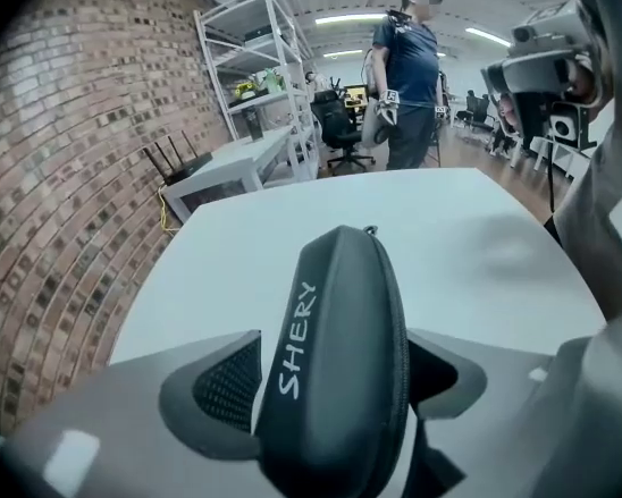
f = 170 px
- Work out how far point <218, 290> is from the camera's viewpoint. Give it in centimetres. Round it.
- approximately 18 centimetres
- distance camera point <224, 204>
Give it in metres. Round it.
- approximately 0.32 metres
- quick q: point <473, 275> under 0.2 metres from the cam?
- yep
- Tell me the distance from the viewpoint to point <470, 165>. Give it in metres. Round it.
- approximately 1.51 metres
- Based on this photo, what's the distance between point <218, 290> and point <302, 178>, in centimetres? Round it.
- approximately 161 centimetres
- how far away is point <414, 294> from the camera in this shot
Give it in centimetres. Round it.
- approximately 12 centimetres
